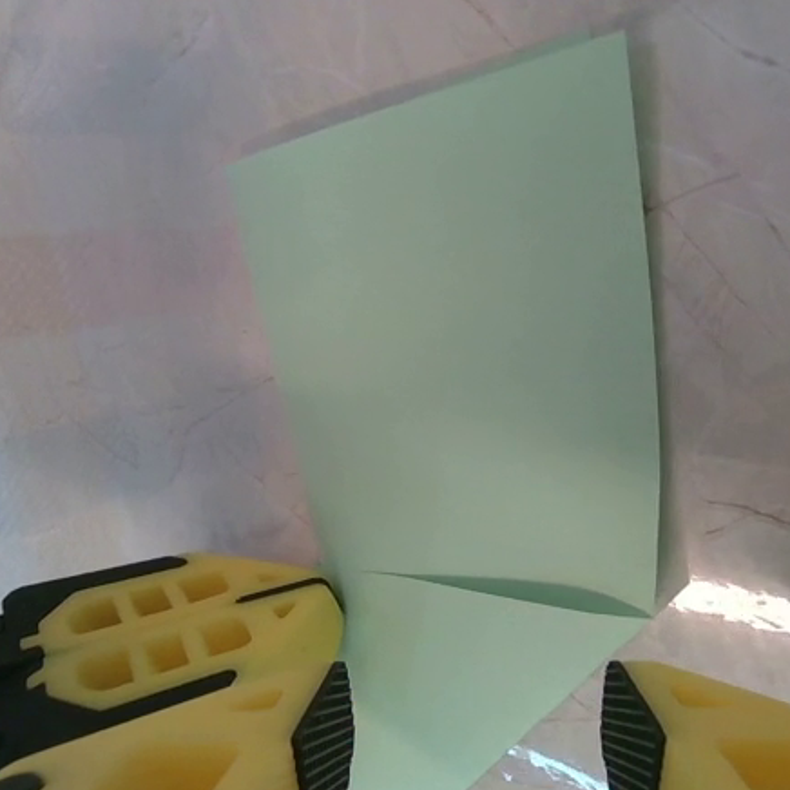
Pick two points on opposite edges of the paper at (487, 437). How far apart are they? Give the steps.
True size ≈ 12.1 cm
Edges: (425, 96), (539, 718)
Apparent size = √((539 − 425)² + (718 − 96)²) = 632 px
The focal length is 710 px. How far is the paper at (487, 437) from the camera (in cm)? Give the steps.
Depth = focal length × true size ÷ apparent size = 710 × 12.1 ÷ 632 = 13.6 cm
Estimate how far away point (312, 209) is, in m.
0.152
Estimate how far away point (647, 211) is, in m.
0.102
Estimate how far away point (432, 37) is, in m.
0.120
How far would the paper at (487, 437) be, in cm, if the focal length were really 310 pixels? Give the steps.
Depth = focal length × true size ÷ apparent size = 310 × 12.1 ÷ 632 = 5.9 cm
